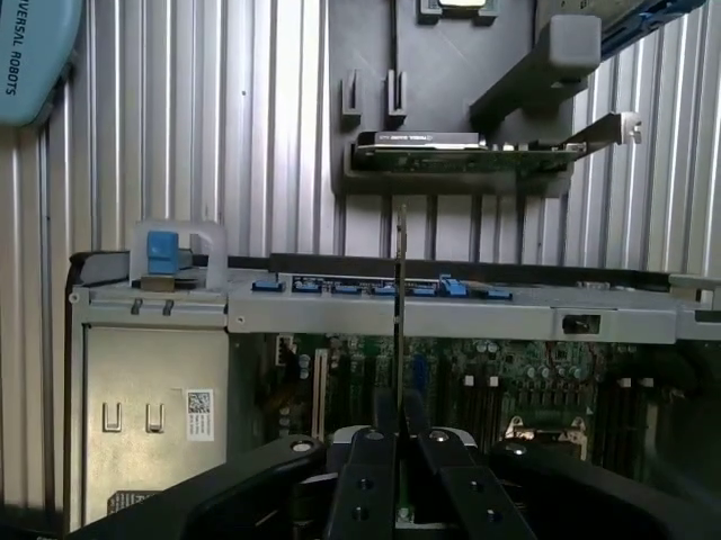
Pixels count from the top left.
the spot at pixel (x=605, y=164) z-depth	392 millimeters
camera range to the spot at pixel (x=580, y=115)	387 millimeters
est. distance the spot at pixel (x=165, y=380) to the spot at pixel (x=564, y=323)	197 millimeters
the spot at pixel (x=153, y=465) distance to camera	211 millimeters
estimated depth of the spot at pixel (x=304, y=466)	97 millimeters
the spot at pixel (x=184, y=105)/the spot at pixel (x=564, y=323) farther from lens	The spot at pixel (x=184, y=105)
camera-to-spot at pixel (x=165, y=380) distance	209 millimeters
